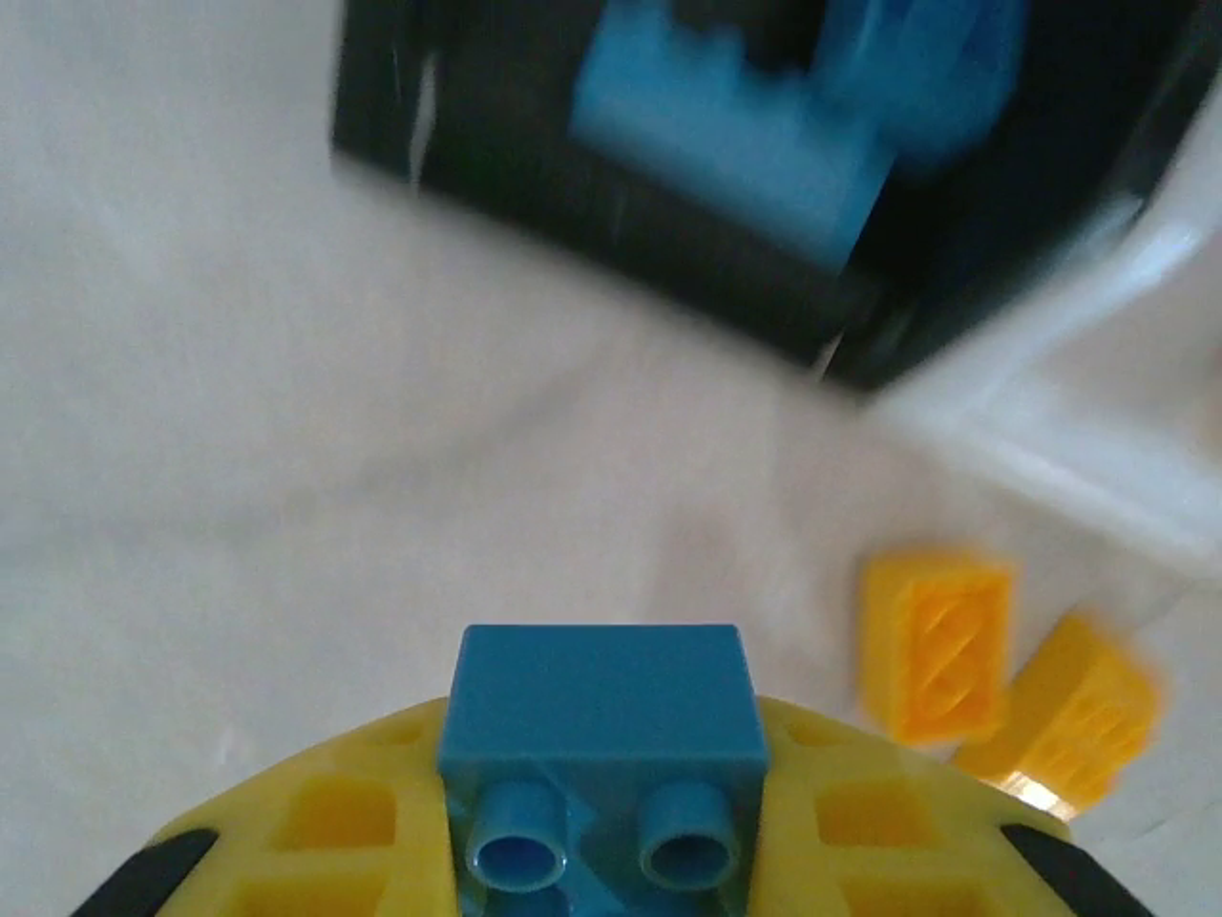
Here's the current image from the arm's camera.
Which side of centre would the studs-up yellow brick seen at (936, 606) appear on in a copy of this photo wrongly mirrored left-to-right twice, left or right?

right

With a horizontal ruler's zero at the left edge of the photo, which has the smaller reading, the blue lego seen at (587, 749) or the studs-up yellow brick seen at (936, 606)?

the blue lego

A gripper starting at the camera moves straight at a fixed speed. Which of the blue lego seen at (587, 749) or the studs-up yellow brick seen at (936, 606) takes more time to reach?

the studs-up yellow brick

